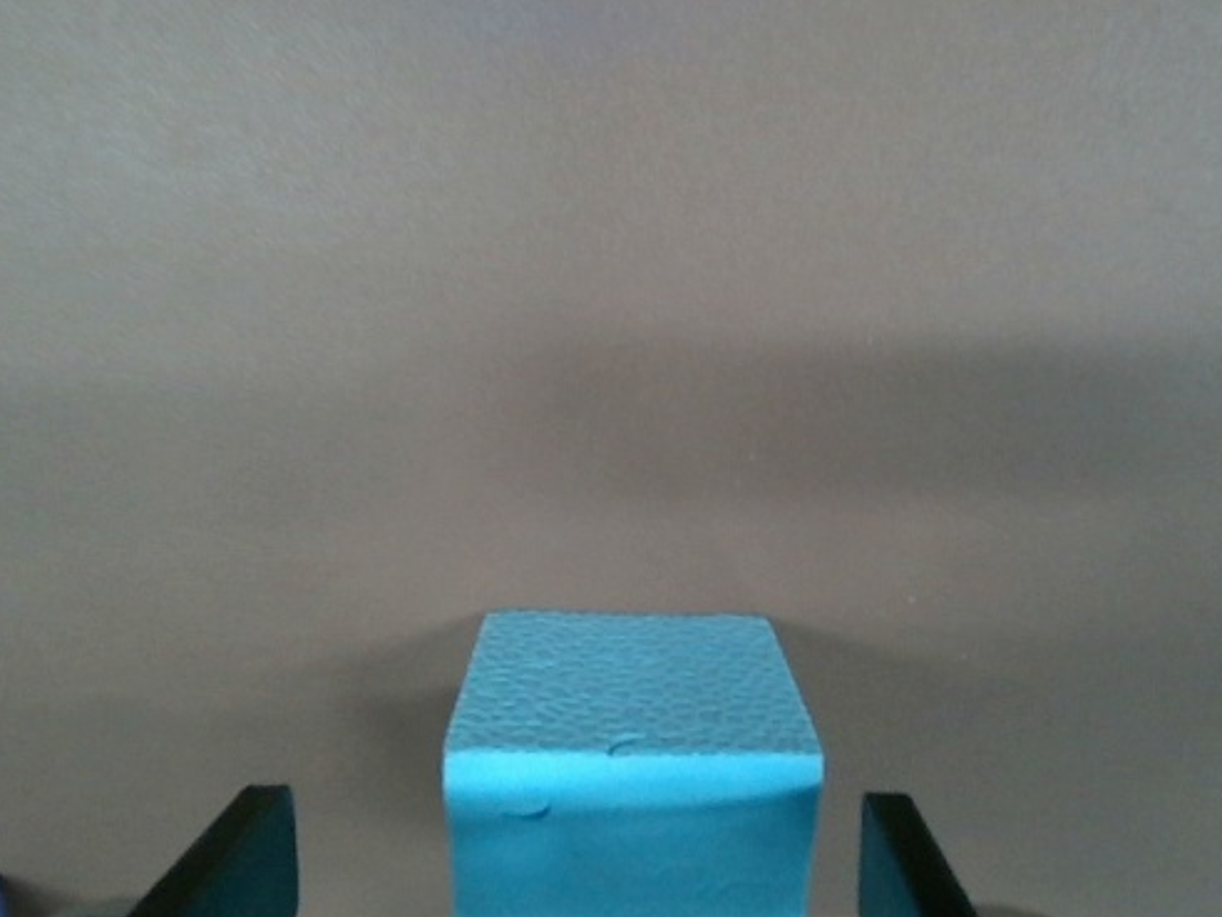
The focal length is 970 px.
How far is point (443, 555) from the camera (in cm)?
19.9
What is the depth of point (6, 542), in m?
0.196
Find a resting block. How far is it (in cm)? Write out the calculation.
Position in the image: (629, 756)
Endpoints: (450, 833), (813, 833)
Span in pixels = 813 - 450 = 363 px
Real span: about 5.6 cm
Distance = focal length * real span / span in pixels = 970 * 5.6 / 363 = 15.0 cm
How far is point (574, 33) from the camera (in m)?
0.178
